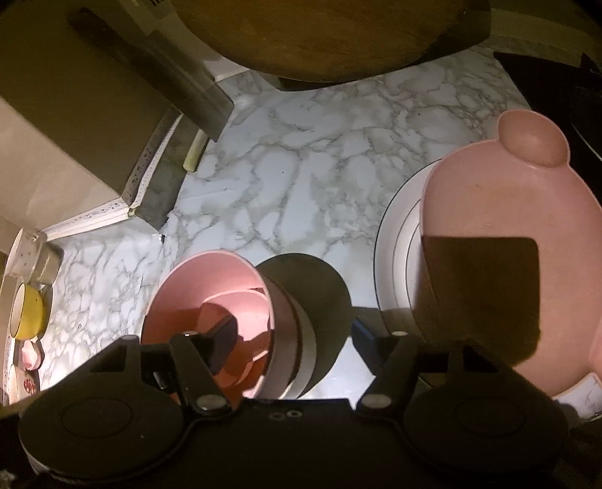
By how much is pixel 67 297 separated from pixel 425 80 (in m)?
0.71

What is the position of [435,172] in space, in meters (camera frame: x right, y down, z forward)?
(0.107, -0.064, 0.191)

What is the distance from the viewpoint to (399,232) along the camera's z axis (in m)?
0.21

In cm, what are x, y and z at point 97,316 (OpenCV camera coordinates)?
(-30.4, 9.4, 34.5)

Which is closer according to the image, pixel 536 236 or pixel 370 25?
pixel 536 236

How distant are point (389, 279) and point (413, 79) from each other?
0.980 ft

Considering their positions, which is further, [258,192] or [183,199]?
[183,199]

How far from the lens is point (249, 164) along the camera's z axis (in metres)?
0.34

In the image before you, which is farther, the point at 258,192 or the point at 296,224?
the point at 258,192

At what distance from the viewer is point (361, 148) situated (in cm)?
28.6

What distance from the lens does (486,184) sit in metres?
0.18

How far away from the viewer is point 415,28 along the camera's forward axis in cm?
25.5

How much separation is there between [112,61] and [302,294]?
385mm

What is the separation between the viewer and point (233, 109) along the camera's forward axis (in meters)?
0.42

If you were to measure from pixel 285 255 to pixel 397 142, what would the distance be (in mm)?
172

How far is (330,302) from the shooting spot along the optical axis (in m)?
0.23

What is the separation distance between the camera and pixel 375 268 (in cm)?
19.6

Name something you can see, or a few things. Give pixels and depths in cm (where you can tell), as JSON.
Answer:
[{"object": "pink eared plate", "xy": [504, 226], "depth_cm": 17.4}, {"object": "yellow bowl", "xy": [26, 309]}, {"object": "white cup", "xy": [34, 256]}, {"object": "white plate", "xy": [395, 241], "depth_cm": 20.6}]
